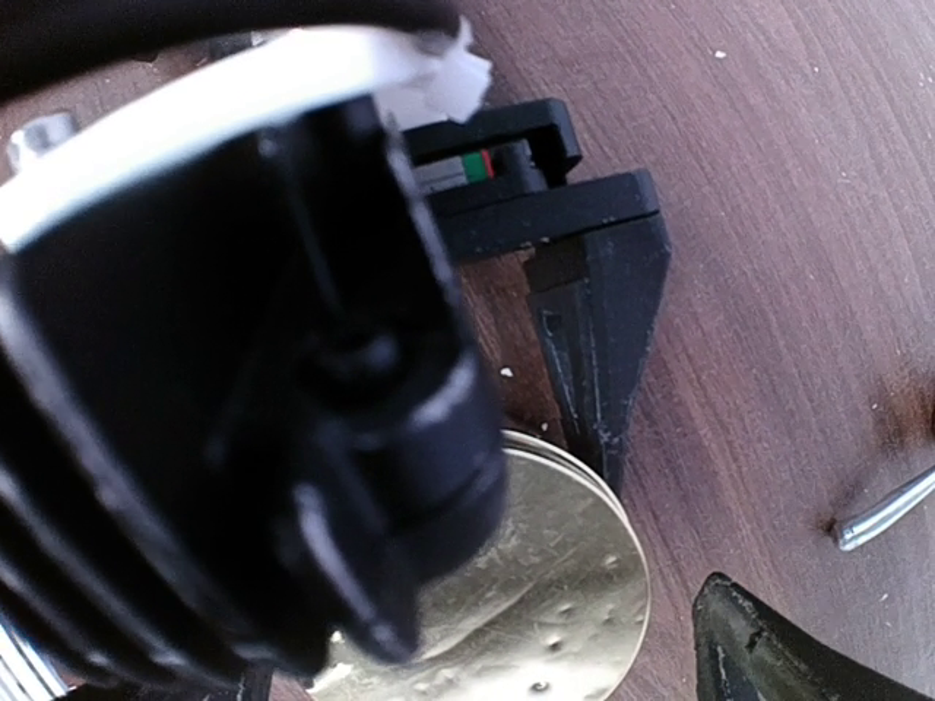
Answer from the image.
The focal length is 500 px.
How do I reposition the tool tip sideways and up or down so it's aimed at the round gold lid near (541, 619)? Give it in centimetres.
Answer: right by 1.3 centimeters and down by 0.4 centimeters
